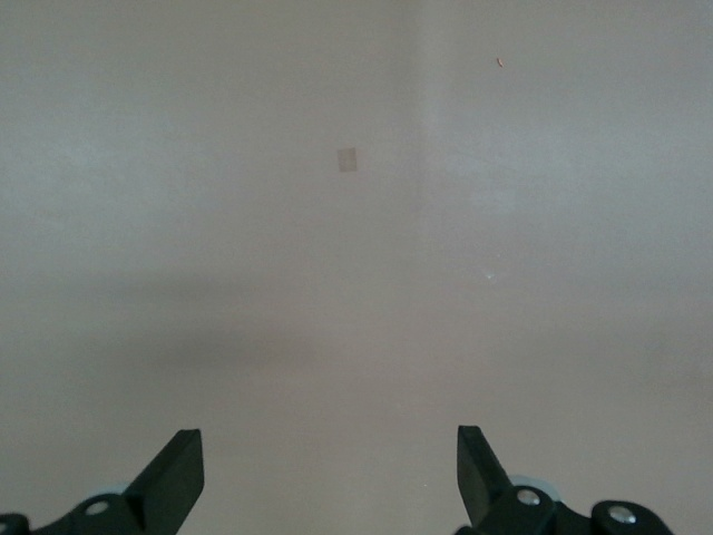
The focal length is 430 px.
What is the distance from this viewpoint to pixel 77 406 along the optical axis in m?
0.595

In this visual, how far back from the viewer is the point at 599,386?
0.614m

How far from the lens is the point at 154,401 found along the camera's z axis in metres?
0.598

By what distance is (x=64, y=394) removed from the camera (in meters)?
0.592

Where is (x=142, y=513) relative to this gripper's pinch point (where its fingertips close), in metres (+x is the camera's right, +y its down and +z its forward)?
(-0.047, 0.001, -0.051)

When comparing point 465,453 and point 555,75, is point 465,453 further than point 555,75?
No

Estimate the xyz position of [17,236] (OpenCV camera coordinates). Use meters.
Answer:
(-0.451, -0.047, 0.563)

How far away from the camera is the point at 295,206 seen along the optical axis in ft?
1.867

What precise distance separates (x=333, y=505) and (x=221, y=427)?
20.0 cm

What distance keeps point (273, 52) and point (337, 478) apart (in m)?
0.586

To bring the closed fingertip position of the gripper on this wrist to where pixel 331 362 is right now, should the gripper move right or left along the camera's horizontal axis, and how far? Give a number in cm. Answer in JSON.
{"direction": "left", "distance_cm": 2.9}

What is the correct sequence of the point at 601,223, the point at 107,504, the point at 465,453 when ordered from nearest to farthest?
the point at 107,504 < the point at 465,453 < the point at 601,223

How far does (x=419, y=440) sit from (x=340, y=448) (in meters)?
0.114

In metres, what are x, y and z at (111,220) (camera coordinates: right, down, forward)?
(-0.326, -0.069, 0.564)

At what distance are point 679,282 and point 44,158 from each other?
869 millimetres

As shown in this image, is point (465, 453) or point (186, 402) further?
point (186, 402)

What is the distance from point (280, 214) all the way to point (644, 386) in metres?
0.570

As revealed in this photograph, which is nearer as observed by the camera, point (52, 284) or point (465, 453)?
point (465, 453)

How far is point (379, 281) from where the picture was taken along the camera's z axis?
58.5 centimetres

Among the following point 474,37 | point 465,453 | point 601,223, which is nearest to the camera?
point 465,453

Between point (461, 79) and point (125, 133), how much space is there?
1.439ft

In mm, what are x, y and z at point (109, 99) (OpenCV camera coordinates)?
(-318, -220, 544)

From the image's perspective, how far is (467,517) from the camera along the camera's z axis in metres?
0.635

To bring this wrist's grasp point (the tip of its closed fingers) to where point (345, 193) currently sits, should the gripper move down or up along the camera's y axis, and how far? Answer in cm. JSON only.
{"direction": "up", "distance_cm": 16.6}

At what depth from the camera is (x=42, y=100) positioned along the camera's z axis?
0.542m

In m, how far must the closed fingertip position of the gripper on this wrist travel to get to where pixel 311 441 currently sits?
0.486

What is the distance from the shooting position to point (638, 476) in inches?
24.97
